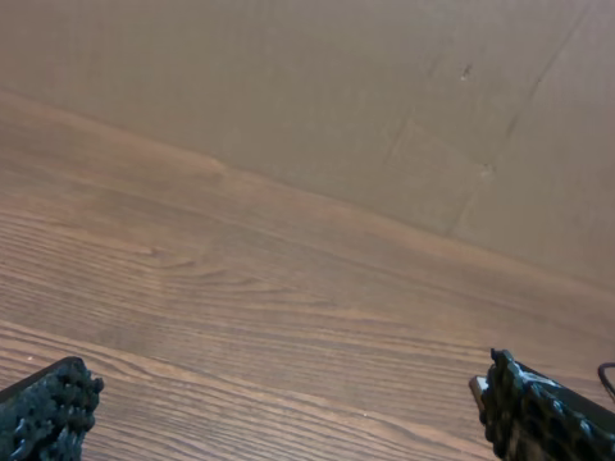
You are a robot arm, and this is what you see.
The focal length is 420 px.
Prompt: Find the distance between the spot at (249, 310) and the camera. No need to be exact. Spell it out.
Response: thirty-six centimetres

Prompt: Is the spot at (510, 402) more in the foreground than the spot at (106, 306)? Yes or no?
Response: yes

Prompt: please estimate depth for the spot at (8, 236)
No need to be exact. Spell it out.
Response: thirty-three centimetres

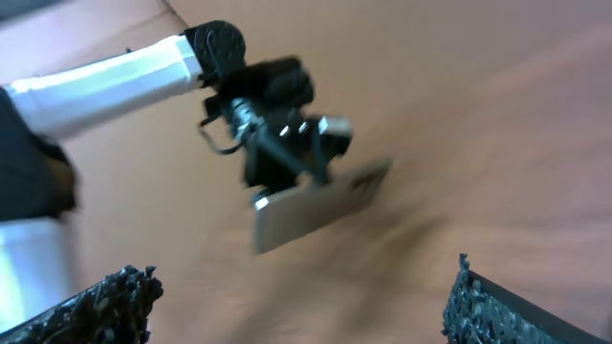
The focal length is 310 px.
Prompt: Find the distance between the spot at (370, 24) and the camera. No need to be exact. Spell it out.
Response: sixty-four centimetres

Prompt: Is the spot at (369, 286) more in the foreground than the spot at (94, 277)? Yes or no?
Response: yes

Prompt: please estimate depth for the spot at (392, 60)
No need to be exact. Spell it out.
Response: sixty-seven centimetres

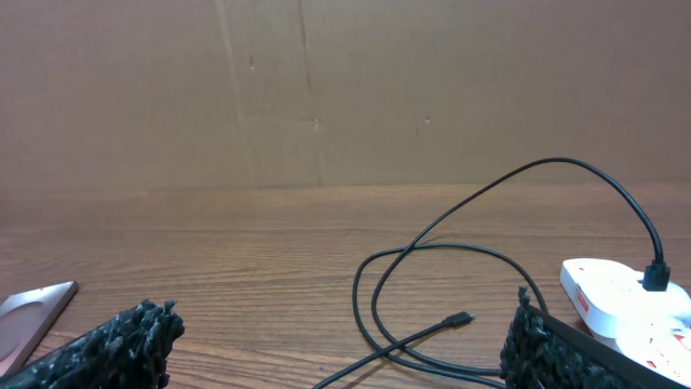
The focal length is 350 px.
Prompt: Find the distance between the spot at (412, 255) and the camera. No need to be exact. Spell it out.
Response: forty-three centimetres

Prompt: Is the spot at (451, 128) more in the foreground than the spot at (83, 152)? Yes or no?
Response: yes

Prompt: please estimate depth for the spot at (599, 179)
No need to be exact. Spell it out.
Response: fifty-six centimetres

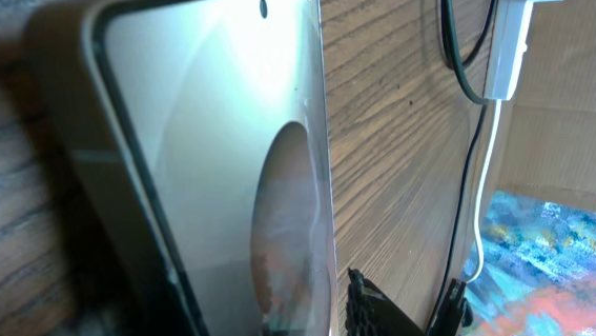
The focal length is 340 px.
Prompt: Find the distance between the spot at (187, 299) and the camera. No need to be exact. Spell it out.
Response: six centimetres

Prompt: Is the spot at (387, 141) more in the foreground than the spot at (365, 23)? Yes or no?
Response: no

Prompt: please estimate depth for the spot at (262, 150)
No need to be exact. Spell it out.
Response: eight centimetres

